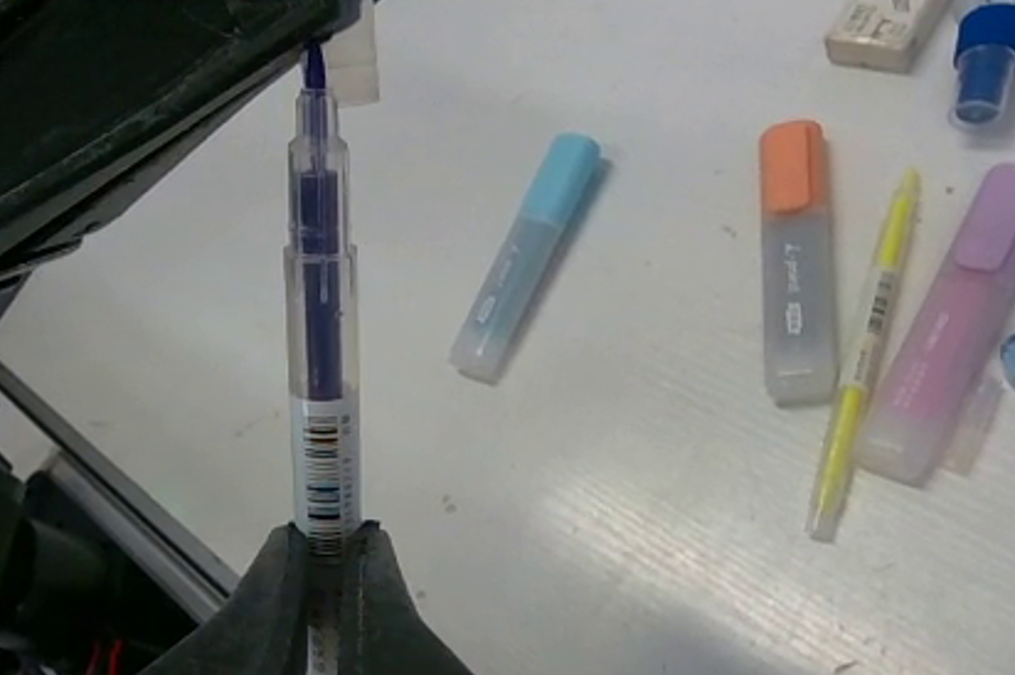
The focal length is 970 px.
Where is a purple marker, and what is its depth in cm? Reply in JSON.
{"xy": [964, 319], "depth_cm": 31.7}
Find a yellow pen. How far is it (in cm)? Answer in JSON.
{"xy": [863, 353], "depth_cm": 33.5}
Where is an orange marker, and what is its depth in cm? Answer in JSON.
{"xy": [792, 257], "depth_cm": 35.7}
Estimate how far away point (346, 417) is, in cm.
13.5
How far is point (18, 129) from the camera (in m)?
0.130
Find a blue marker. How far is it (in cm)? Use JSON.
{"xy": [525, 257], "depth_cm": 42.3}
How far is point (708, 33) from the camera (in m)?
0.434
